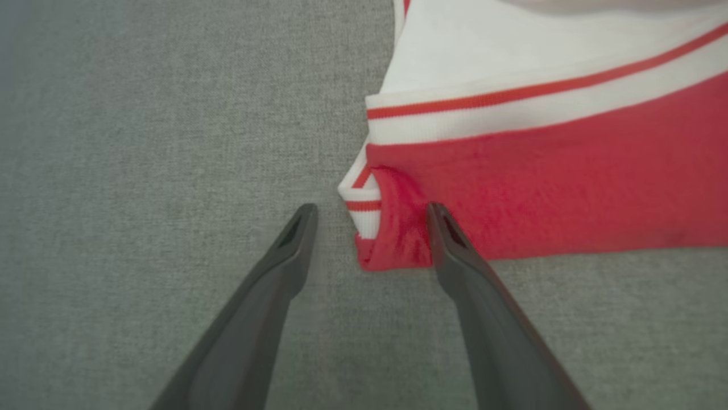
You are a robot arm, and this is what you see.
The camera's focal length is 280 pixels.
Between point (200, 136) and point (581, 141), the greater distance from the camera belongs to point (200, 136).
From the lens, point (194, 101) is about 123 millimetres away.
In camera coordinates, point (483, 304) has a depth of 66 millimetres.
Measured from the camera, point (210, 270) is 106 millimetres away.
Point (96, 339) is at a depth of 108 millimetres.
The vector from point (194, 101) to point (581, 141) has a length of 155 millimetres.
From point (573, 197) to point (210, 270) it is 133 millimetres.
